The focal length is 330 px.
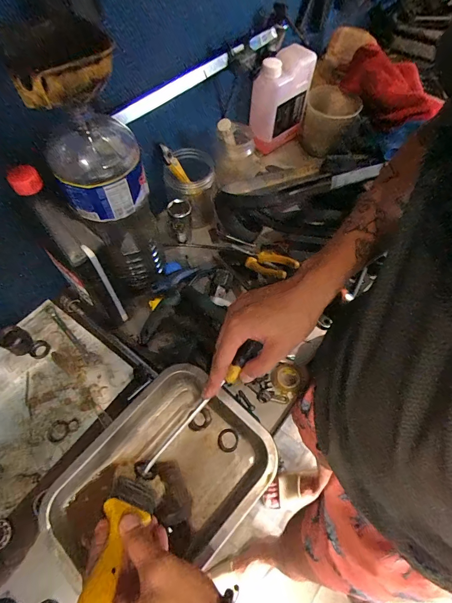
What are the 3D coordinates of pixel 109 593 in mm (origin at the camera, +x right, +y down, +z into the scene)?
(-91, 227, 258)

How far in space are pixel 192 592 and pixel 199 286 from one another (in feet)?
1.343

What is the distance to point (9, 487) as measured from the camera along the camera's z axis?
42.2 centimetres

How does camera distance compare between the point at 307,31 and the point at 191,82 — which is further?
the point at 307,31

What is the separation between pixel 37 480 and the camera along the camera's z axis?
429 millimetres

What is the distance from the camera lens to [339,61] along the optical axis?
2.444 ft

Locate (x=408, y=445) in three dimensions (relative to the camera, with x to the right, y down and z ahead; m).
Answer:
(0.147, 0.116, 0.267)

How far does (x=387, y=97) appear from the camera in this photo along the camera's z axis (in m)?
0.675

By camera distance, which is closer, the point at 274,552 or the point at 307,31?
the point at 307,31

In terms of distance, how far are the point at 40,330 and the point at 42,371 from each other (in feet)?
0.239

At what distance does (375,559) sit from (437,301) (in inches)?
15.73

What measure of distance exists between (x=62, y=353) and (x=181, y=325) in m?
0.189

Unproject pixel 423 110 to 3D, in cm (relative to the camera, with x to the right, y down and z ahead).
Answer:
(39.1, -37.6, 65.4)

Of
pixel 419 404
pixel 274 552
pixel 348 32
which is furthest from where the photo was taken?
pixel 274 552

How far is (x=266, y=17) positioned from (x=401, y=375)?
69.5 cm

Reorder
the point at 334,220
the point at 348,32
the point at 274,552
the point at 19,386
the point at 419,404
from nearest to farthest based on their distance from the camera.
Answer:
the point at 419,404, the point at 19,386, the point at 334,220, the point at 348,32, the point at 274,552

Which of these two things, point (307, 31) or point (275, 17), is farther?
point (307, 31)

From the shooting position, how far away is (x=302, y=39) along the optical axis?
0.747 m

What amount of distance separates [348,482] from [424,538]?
0.086m

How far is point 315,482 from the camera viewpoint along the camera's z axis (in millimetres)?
1151

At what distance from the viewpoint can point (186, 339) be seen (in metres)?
0.527

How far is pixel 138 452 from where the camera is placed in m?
0.442

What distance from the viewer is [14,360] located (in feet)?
1.650
